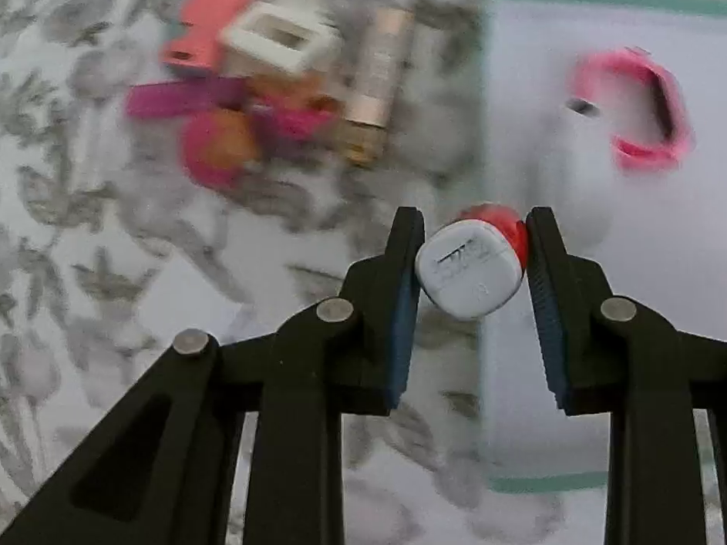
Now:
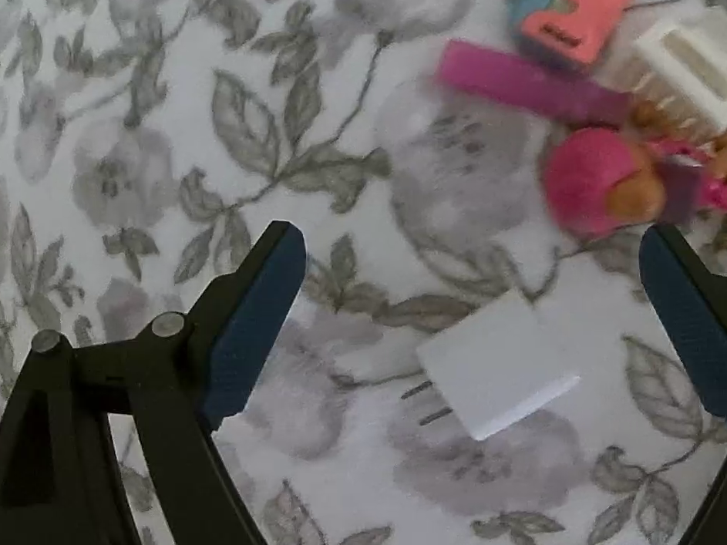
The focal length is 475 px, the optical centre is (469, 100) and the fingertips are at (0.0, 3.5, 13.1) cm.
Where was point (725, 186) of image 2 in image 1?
[307, 116]
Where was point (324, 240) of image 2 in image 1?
[90, 254]
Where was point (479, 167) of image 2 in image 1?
[161, 169]
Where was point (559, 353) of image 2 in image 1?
[229, 290]
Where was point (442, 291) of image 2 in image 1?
[158, 265]
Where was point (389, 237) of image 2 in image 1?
[122, 238]
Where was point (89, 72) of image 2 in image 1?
out of view
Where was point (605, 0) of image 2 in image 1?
[218, 13]
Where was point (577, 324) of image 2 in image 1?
[245, 264]
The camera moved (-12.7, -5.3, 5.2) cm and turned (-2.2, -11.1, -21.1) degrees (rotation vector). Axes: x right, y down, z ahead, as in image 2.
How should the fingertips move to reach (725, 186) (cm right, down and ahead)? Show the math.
Same point in image 1: (307, 116)
Lens distortion: too large to triangulate
Depth by eye ≈ 15.8 cm
Right of the camera ≈ 9.6 cm
Down from the camera ≈ 3.2 cm
Offset = (right, down, depth) - fingertips = (9.6, 3.2, 15.8) - (0.0, 3.5, 13.1) = (9.6, -0.3, 2.7) cm
Would the fingertips close on that exact spot? no
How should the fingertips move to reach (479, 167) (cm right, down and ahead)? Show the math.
Same point in image 1: (161, 169)
Lens distortion: too large to triangulate
Depth by eye ≈ 19.1 cm
Right of the camera = (x - centre x) × depth / focal length = (479 - 469) × 19.1 / 475 = 0.4 cm
Down from the camera = (y - centre y) × depth / focal length = (167 - 100) × 19.1 / 475 = 2.7 cm
Offset = (right, down, depth) - fingertips = (0.4, 2.7, 19.1) - (0.0, 3.5, 13.1) = (0.4, -0.8, 6.0) cm
Would the fingertips close on that exact spot? no
